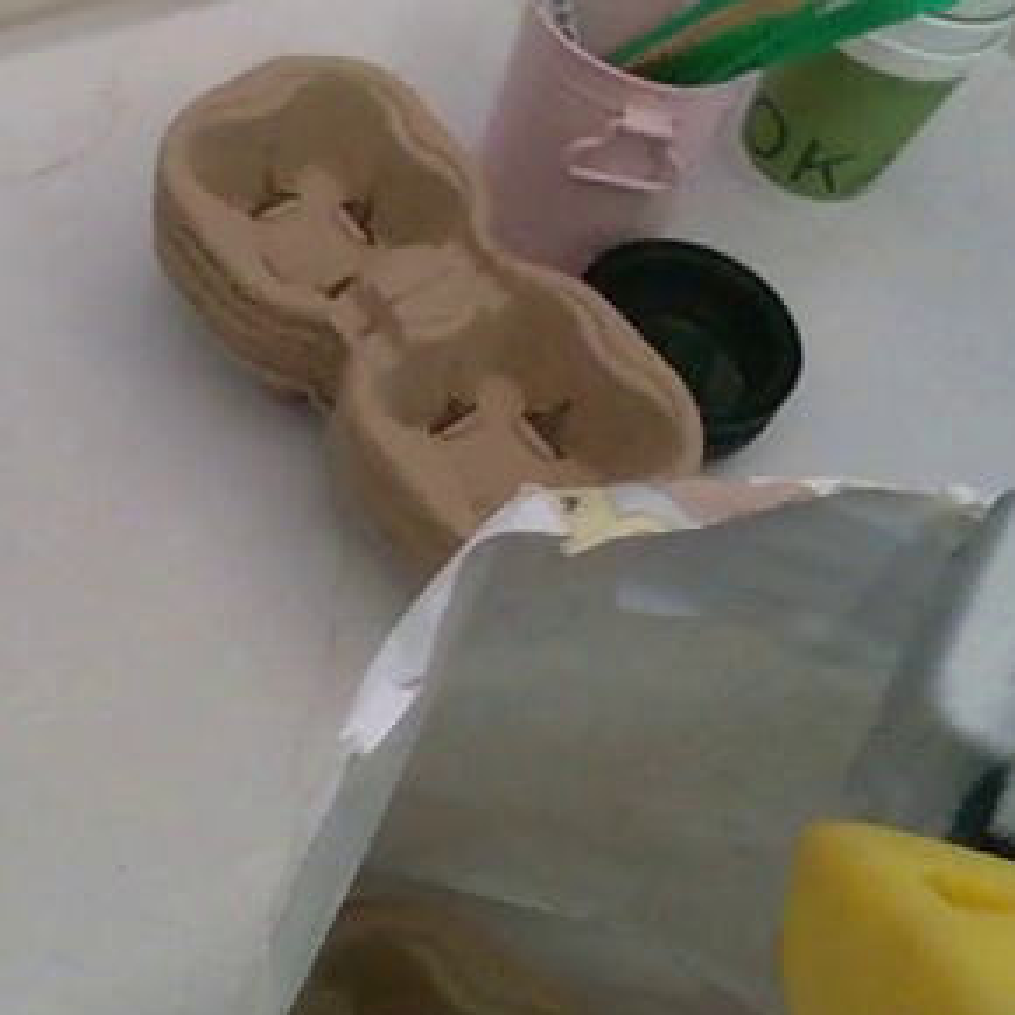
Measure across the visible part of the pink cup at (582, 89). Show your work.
Actual size ≈ 8.1 cm
Endpoints: (513, 49), (698, 156)
Size in the image = √((698 − 513)² + (156 − 49)²) = 214 px
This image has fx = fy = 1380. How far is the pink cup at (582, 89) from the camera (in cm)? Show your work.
Distance = focal length × actual size / size in the image = 1380 × 8.1 / 214 = 52.2 cm
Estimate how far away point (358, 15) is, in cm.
67.2
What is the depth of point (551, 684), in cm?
27.6
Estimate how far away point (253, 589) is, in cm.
48.1
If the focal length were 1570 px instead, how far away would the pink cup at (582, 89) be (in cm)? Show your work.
Distance = focal length × actual size / size in the image = 1570 × 8.1 / 214 = 59.4 cm
